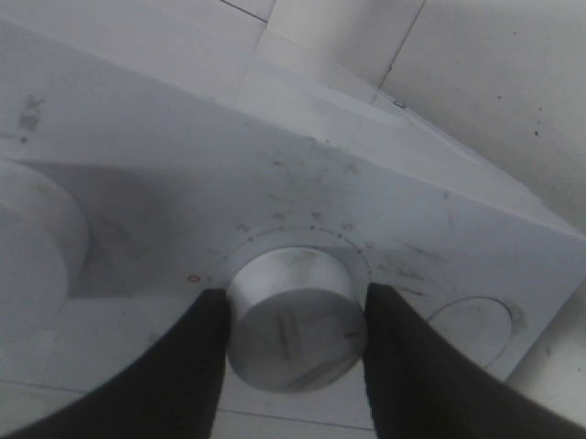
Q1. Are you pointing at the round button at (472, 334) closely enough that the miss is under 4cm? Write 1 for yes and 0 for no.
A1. 0

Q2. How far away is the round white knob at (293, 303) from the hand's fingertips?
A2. roughly 1.2cm

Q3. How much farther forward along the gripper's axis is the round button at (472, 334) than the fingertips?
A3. roughly 2.4cm

